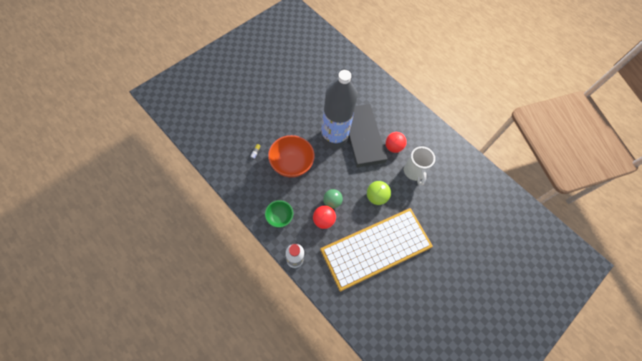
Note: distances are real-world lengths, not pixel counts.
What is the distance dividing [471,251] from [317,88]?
2.388ft

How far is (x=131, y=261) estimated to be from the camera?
185.0 cm

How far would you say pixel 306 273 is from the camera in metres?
1.08

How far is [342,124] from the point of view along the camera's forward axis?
1.12m

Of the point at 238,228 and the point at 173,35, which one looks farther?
the point at 173,35

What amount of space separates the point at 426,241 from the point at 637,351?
1.50 metres

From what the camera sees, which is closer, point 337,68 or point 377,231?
point 377,231

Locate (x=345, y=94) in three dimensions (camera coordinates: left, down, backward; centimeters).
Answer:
(-6.5, -22.6, -101.5)

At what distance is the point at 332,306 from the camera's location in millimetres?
1052

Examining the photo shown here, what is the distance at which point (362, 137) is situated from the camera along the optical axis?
4.069ft

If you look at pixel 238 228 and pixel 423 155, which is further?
pixel 238 228

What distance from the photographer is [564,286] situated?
3.643 feet

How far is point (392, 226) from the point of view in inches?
44.74

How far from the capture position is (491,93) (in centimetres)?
237.9

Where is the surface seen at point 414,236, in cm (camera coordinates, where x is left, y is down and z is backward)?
(-27.3, 16.2, -112.9)

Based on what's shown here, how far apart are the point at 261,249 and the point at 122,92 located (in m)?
1.24

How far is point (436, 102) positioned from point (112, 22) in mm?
2074
